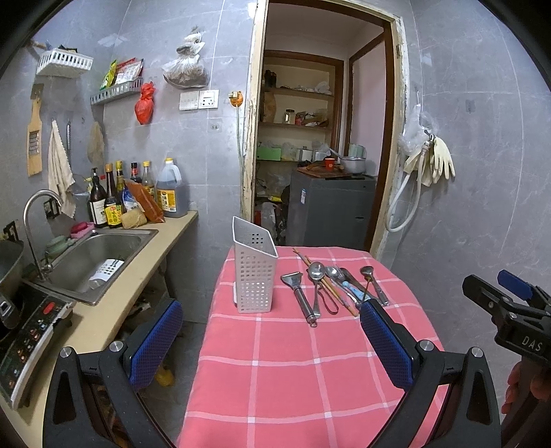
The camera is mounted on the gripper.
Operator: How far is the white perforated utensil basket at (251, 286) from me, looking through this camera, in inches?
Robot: About 15.2 inches.
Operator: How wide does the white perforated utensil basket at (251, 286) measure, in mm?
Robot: About 69 millimetres.
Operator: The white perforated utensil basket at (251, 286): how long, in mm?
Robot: About 183 millimetres.
